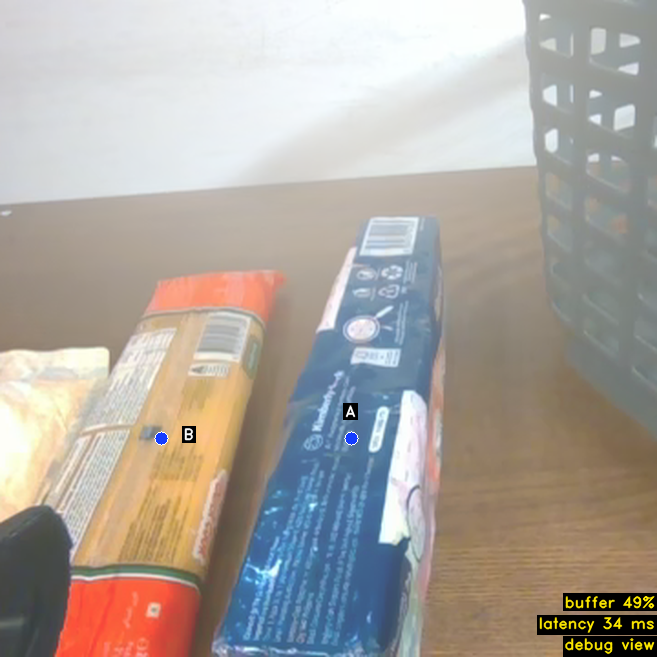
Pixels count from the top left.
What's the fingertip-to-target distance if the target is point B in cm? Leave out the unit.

24.3

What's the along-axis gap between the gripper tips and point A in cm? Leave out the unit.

11.8

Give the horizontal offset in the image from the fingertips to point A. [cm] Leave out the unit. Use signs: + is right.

-2.5

